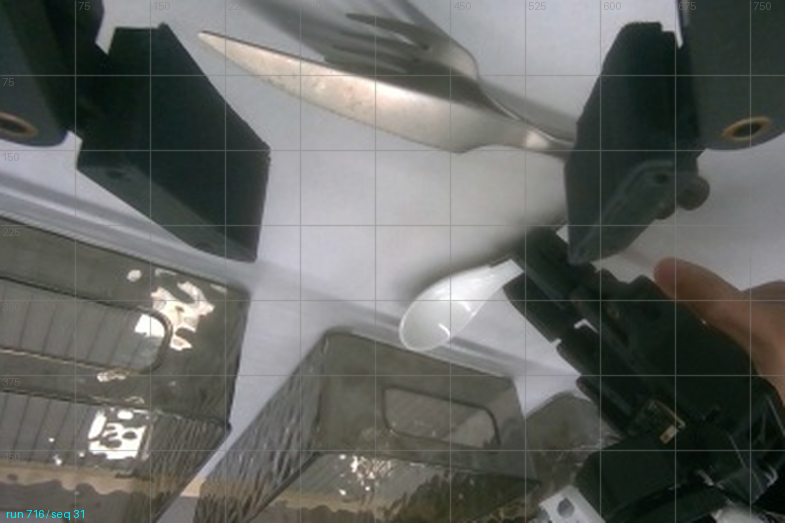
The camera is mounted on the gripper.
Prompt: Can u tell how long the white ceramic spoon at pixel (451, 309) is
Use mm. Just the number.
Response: 68

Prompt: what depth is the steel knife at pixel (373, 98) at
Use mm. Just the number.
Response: 190

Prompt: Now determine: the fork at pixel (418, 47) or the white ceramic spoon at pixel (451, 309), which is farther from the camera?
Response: white ceramic spoon

